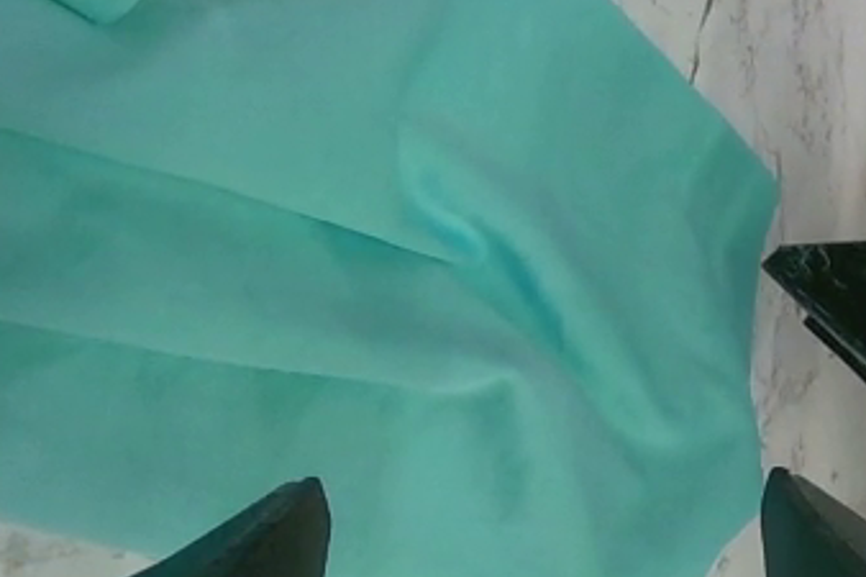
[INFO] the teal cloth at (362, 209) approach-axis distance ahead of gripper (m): 0.13
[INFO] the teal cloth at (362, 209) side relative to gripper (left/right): left
